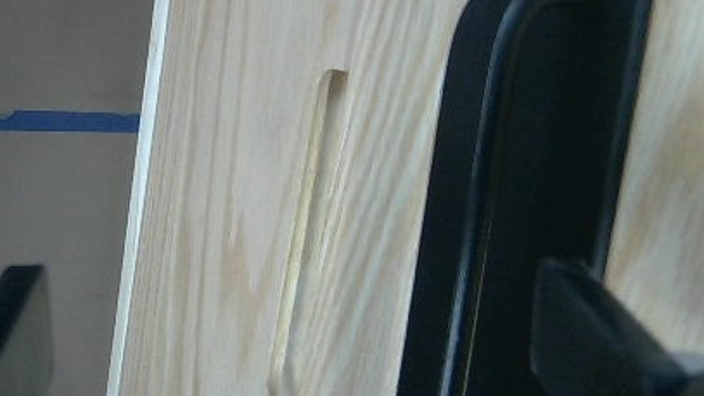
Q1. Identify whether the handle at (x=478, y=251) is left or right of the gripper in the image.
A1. Right.

